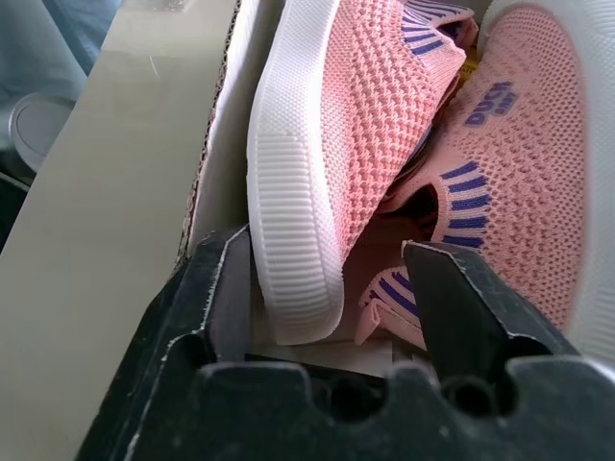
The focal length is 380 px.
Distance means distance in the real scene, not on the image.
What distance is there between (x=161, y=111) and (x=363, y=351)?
0.164 meters

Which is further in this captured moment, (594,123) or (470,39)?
(470,39)

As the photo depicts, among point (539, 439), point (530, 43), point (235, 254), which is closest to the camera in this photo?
point (539, 439)

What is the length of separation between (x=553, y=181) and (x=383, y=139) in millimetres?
45

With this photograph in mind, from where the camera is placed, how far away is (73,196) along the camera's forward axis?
0.188m

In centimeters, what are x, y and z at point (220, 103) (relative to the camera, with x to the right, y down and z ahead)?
(-2.1, -3.2, 9.5)

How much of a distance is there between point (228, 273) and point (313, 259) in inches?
0.88

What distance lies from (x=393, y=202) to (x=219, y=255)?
0.071 metres

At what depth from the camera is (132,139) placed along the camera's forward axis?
20.1cm

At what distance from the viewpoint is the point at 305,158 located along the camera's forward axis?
0.305 ft

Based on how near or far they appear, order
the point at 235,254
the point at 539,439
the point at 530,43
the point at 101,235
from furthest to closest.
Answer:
the point at 101,235 → the point at 530,43 → the point at 235,254 → the point at 539,439

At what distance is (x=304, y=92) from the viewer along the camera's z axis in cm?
10.1

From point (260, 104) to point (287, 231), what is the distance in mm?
36

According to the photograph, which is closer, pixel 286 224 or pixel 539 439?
pixel 539 439

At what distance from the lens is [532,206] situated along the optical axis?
0.319 ft

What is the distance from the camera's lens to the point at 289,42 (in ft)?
0.357

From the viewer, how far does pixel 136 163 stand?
7.67 inches

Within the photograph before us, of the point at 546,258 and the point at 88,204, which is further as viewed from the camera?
the point at 88,204

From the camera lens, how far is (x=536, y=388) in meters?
0.057

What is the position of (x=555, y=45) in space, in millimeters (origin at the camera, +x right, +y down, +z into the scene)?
(75, -55, 112)

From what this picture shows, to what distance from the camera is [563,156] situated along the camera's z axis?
0.098m

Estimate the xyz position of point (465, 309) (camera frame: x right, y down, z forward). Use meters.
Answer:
(0.031, 0.015, 0.073)
